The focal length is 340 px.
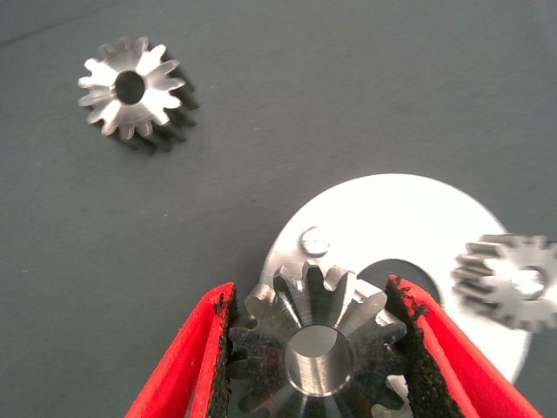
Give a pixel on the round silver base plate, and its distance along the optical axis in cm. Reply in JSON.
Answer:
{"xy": [409, 226], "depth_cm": 17.0}

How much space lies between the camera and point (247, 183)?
0.182 m

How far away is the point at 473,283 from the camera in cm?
15.7

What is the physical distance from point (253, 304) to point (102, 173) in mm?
148

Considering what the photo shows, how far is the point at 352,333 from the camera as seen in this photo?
0.246ft

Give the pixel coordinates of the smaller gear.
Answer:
(315,334)

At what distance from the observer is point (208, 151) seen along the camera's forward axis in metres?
0.184

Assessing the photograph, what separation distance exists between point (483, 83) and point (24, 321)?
286 mm

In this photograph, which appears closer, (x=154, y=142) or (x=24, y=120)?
(x=154, y=142)

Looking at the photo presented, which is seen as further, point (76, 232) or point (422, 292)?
point (76, 232)

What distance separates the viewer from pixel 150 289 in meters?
0.183

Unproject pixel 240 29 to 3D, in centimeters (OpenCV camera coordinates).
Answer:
(-2.4, -9.8, 18.6)

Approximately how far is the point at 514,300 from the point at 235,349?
0.127 meters

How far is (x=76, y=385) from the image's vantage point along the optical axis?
7.17 inches

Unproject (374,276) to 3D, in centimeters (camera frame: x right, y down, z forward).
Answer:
(4.9, 3.9, 18.0)

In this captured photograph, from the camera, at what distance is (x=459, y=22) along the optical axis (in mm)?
185

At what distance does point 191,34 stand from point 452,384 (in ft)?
0.650

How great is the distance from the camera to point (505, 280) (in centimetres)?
14.1

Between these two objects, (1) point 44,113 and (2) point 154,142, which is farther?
(1) point 44,113
